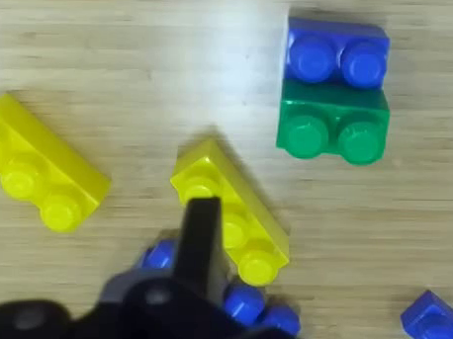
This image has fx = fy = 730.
A ruler laid along the green brick at column 334, row 117 would read about 0.060 m.
Measured in 3D, the distance from the green brick at column 334, row 117 to the yellow brick at column 9, row 144 is 0.209 m.
To grasp the green brick at column 334, row 117, the gripper must open about 0.042 m.
